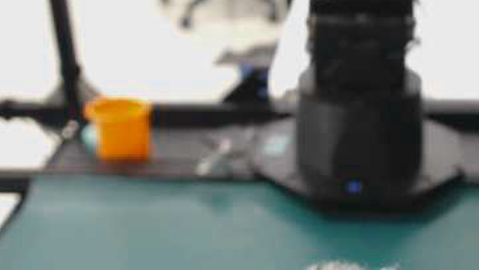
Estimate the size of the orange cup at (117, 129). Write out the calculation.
Physical span ≈ 5.3 cm
Endpoints: (96, 129), (150, 129)
Span in the image = 150 - 96 = 54 px
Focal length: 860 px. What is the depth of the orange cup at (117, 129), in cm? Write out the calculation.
Distance = focal length * physical span / span in the image = 860 * 5.3 / 54 = 84.4 cm
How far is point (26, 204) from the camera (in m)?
0.784
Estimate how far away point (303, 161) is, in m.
0.807
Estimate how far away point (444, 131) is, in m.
0.905
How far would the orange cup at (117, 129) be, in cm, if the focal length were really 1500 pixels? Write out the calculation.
Distance = focal length * physical span / span in the image = 1500 * 5.3 / 54 = 147.2 cm
